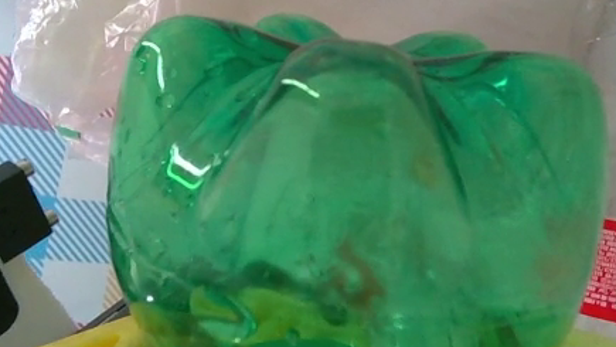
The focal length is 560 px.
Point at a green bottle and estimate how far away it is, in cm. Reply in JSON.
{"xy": [356, 225], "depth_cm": 6.2}
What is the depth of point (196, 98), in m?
0.069
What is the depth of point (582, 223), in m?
0.066
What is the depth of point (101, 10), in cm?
21.4
